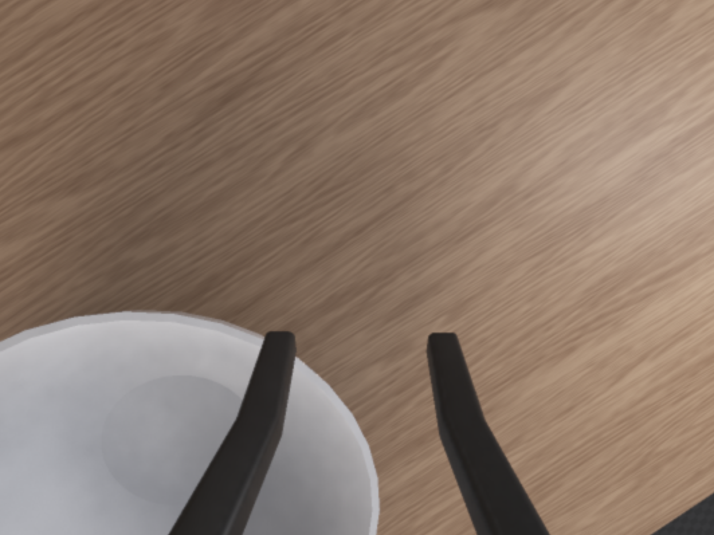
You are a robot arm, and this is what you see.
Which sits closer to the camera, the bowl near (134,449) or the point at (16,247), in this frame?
the point at (16,247)
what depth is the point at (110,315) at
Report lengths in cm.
14.8 centimeters
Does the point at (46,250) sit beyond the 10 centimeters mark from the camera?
yes
